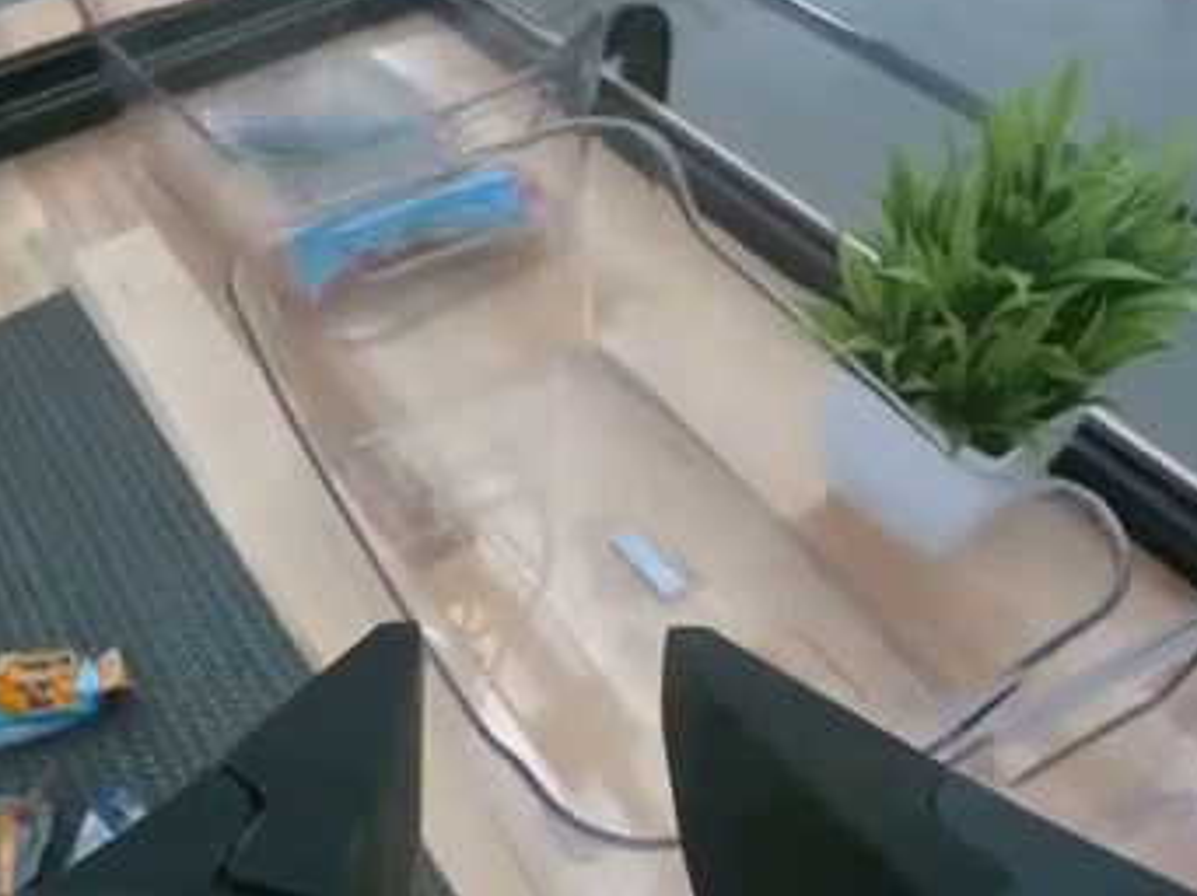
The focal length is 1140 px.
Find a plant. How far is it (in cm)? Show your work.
Pixel: (1030, 274)
Opposite edges: (950, 152), (1094, 392)
Span in pixels = sqrt((1094 - 950)**2 + (392 - 152)**2) = 280 px
Real span ~ 8.5 cm
Depth = focal length * real span / span in pixels = 1140 * 8.5 / 280 = 34.6 cm
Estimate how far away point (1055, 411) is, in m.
0.352
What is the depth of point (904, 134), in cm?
216.4
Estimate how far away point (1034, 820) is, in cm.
6.8
